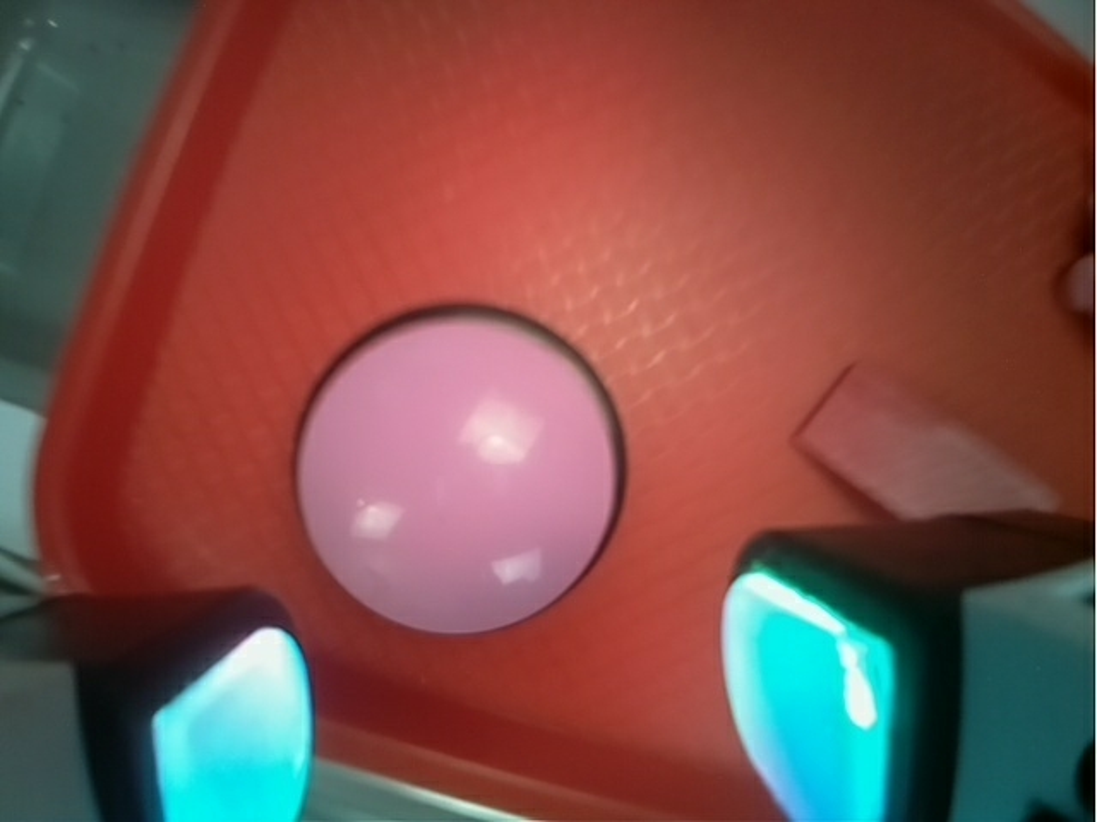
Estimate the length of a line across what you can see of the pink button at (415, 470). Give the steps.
True span ≈ 7.3 cm
Edge pixels: (295, 470), (623, 470)
Span in pixels = 623 - 295 = 328 px
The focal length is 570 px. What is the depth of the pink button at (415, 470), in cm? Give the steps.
Depth = focal length * true span / span in pixels = 570 * 7.3 / 328 = 12.7 cm
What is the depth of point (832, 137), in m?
0.17
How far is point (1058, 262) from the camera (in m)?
0.17
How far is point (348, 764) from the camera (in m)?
0.14
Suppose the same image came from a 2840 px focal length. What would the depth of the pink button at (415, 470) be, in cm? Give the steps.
Depth = focal length * true span / span in pixels = 2840 * 7.3 / 328 = 63.2 cm
